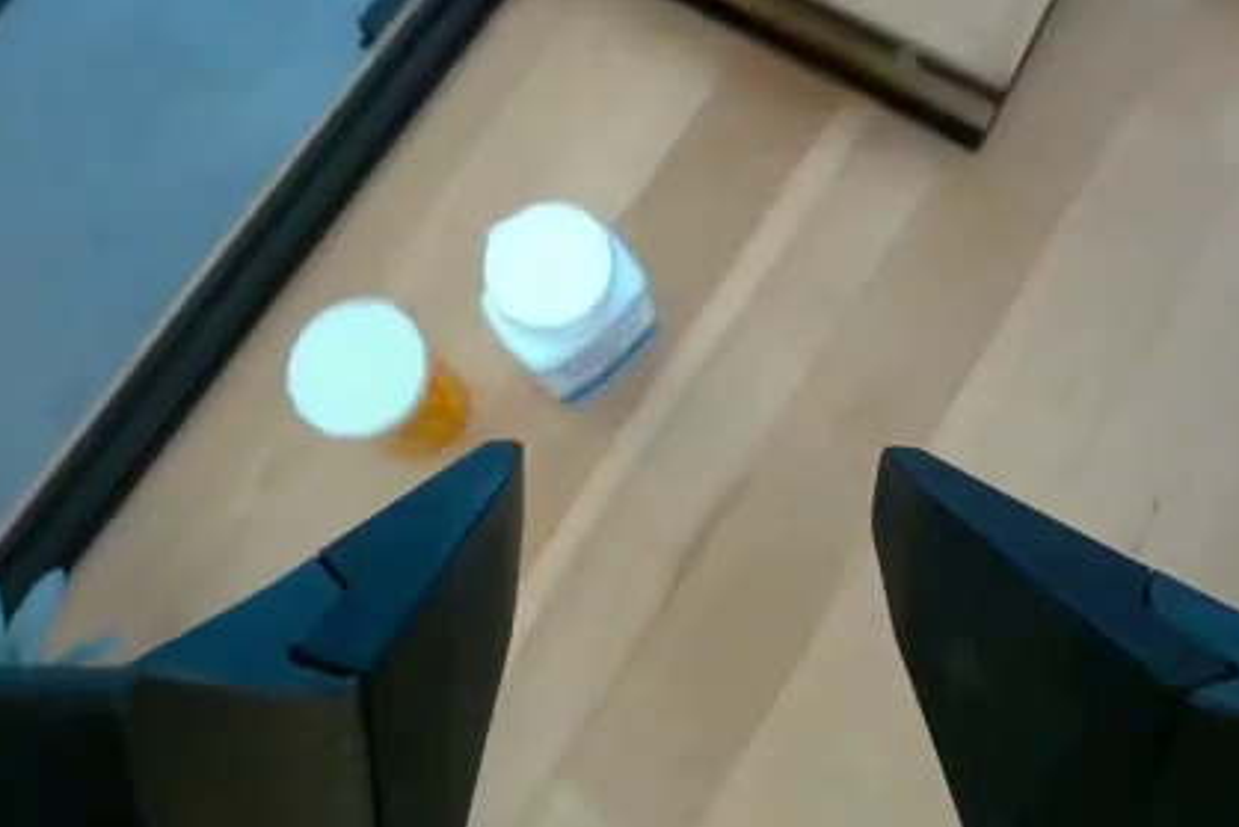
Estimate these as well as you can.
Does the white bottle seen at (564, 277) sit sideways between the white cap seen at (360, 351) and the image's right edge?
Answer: Yes
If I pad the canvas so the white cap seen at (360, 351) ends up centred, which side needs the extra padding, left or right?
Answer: Left
